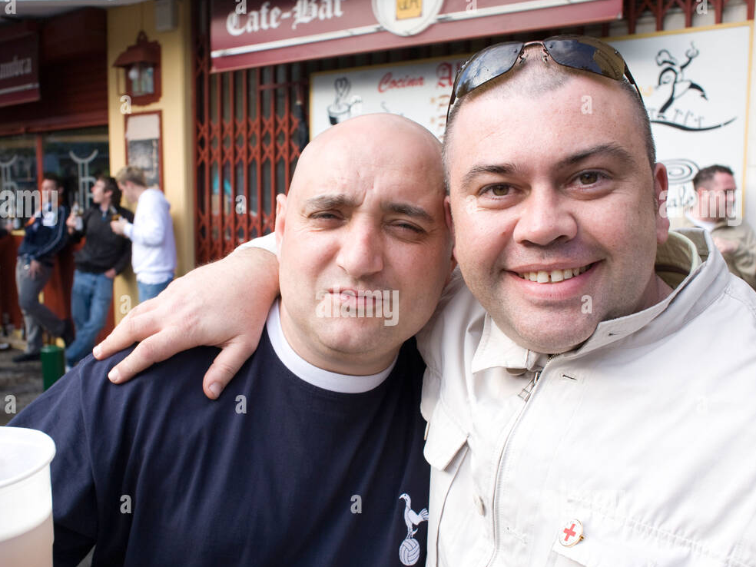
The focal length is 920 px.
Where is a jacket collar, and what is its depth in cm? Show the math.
Pixel: (669, 266)
Edges: (473, 373), (717, 259)
Size in the image = √((717 − 473)² + (373 − 259)²) = 269 px
Physical size ≈ 23.3 cm
Distance = focal length × physical size / size in the image = 920 × 23.3 / 269 = 79.7 cm
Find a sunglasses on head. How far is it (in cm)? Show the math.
Pixel: (553, 47)
Edges: (459, 71), (619, 53)
Size in the image = √((619 − 459)² + (71 − 53)²) = 161 px
Physical size ≈ 13.4 cm
Distance = focal length × physical size / size in the image = 920 × 13.4 / 161 = 76.6 cm
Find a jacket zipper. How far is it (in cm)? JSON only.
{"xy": [497, 482], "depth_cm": 74.3}
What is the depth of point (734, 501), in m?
0.65
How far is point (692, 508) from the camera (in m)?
0.67
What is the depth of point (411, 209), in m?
0.83
